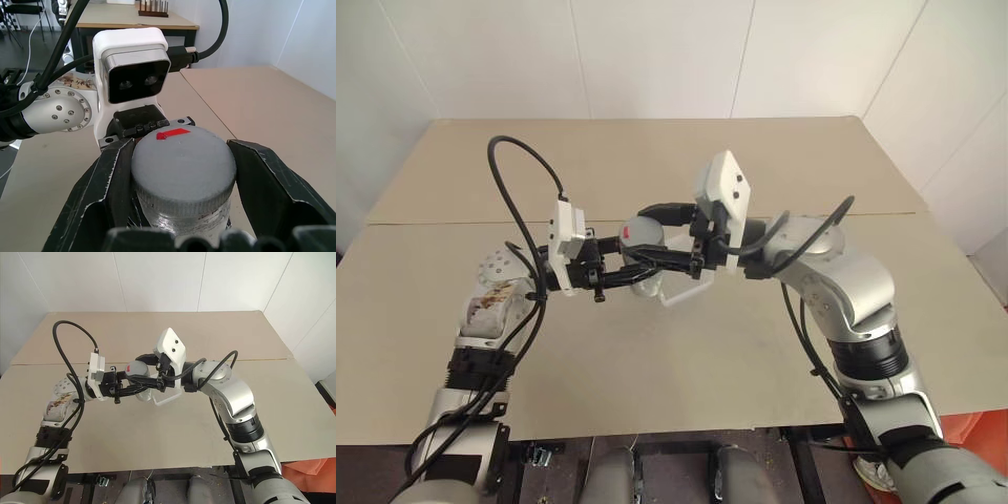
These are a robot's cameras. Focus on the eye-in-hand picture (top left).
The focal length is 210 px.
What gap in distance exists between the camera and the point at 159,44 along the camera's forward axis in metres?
0.133

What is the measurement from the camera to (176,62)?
0.509 feet

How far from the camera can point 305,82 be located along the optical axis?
675mm

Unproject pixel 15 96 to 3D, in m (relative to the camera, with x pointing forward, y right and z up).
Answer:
(0.207, -0.151, 0.029)

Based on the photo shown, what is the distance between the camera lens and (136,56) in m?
0.126

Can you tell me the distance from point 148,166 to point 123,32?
0.085m

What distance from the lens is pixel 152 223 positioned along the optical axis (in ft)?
0.301

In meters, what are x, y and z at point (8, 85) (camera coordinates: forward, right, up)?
(0.213, -0.163, 0.041)

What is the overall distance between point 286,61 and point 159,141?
79.8 centimetres

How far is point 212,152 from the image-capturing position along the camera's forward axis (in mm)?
96

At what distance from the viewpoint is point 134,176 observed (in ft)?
0.289

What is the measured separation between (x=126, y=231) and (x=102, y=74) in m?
0.106

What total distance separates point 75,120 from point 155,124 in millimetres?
111

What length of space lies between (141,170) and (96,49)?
0.082 metres

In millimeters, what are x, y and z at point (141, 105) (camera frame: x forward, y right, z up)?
(174, -19, 17)

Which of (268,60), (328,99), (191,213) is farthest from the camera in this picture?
(268,60)

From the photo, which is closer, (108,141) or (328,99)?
(108,141)

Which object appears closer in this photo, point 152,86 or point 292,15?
point 152,86

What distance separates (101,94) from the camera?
151 millimetres

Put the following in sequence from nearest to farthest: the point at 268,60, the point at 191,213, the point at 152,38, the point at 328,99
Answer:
the point at 191,213 → the point at 152,38 → the point at 328,99 → the point at 268,60

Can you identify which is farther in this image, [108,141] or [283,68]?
[283,68]

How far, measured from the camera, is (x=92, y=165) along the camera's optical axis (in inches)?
2.80

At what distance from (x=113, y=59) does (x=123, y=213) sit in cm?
8.6
